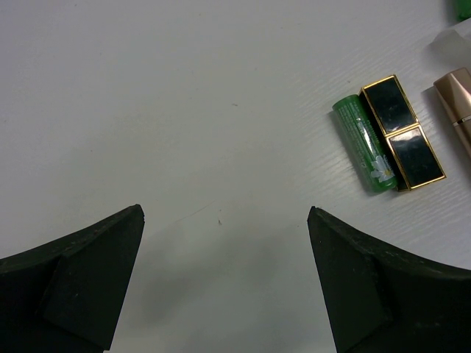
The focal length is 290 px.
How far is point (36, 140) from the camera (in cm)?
27.1
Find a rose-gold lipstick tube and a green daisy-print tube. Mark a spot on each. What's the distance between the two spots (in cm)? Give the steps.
Rose-gold lipstick tube: pixel (453, 86), depth ~ 18.2 cm
Green daisy-print tube: pixel (369, 152), depth ~ 19.0 cm
Difference across the image ~ 6.6 cm
Depth difference = 19.0 - 18.2 = 0.8 cm
Total distance = sqrt(difference across the image**2 + depth difference**2) = sqrt(6.6**2 + 0.8**2) = 6.6 cm
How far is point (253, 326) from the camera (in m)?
0.211
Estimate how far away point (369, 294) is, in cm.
8.3
